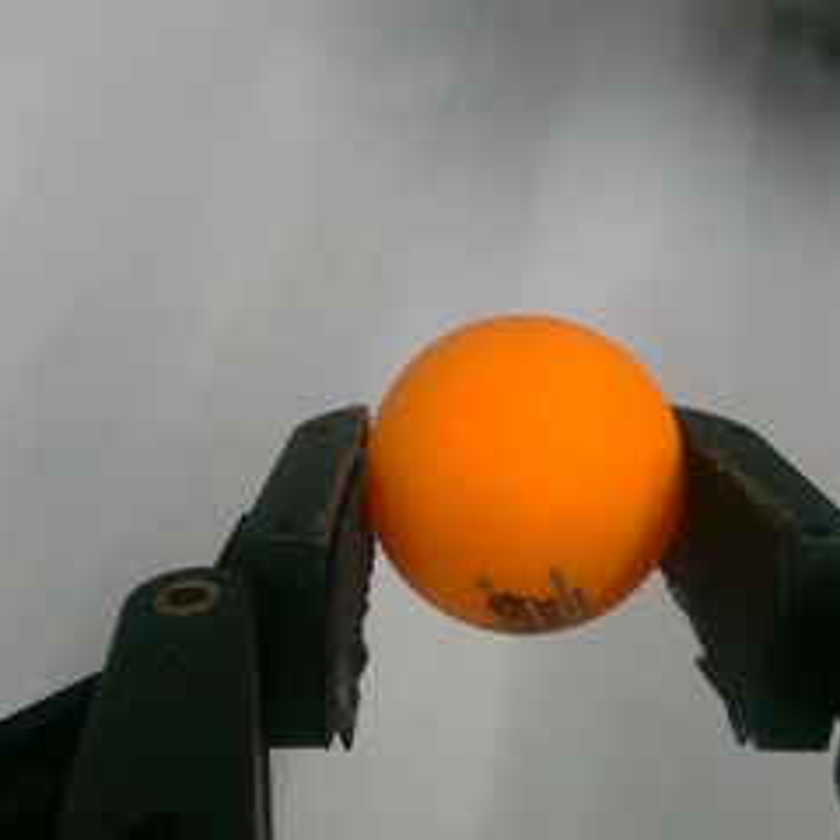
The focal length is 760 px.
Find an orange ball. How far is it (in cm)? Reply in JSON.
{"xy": [526, 453], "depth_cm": 7.1}
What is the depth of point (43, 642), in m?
0.217
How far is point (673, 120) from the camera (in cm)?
29.6
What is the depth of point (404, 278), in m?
0.264
